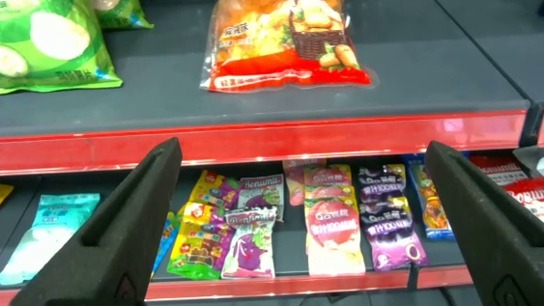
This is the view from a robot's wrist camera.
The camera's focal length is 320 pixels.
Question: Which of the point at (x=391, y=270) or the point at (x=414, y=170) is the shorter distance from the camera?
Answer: The point at (x=391, y=270)

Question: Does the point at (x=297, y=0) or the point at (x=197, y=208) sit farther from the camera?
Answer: The point at (x=197, y=208)

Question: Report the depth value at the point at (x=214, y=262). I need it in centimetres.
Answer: Approximately 64.0 cm

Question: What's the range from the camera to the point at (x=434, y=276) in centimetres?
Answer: Approximately 63.1 cm

